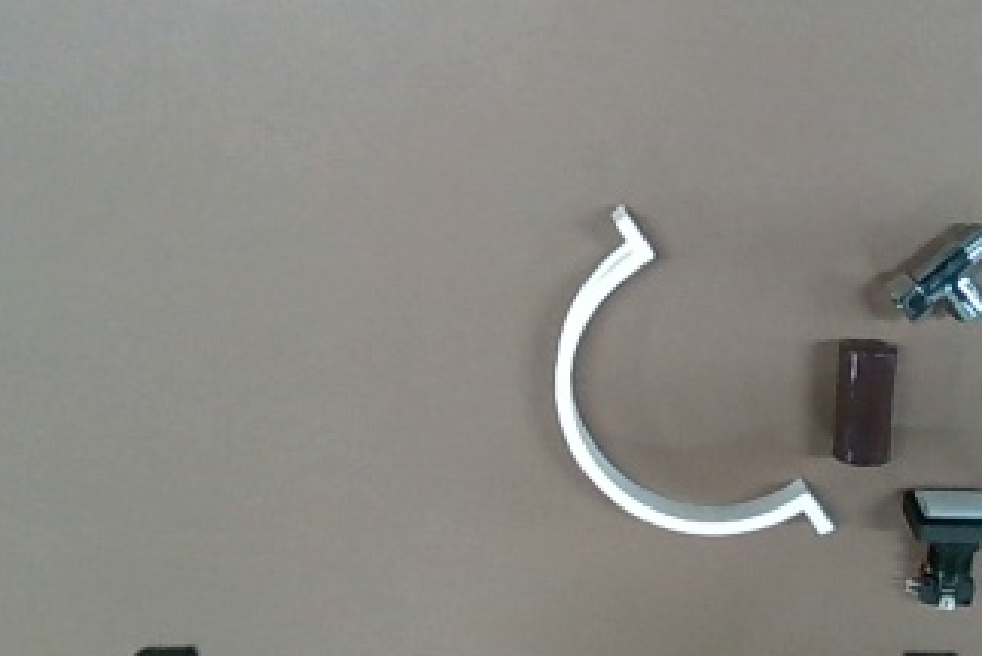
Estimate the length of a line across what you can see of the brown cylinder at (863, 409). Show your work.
Real span ≈ 6.5 cm
Edge pixels: (860, 465), (867, 340)
Span in the image = √((867 - 860)² + (465 - 340)²) = 125 px
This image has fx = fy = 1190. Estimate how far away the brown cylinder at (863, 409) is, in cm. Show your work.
Depth = focal length × real span / span in the image = 1190 × 6.5 / 125 = 61.9 cm
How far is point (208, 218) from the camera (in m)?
0.596
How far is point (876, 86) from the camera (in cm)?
59.5
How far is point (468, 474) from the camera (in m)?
0.625
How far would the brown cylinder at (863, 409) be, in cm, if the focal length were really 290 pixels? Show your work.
Depth = focal length × real span / span in the image = 290 × 6.5 / 125 = 15.1 cm
